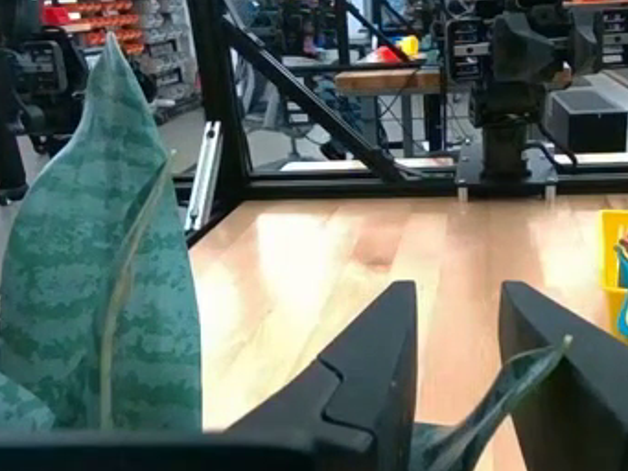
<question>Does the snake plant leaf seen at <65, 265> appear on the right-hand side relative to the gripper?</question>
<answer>No.</answer>
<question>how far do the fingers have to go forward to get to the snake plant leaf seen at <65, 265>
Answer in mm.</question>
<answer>About 60 millimeters.</answer>
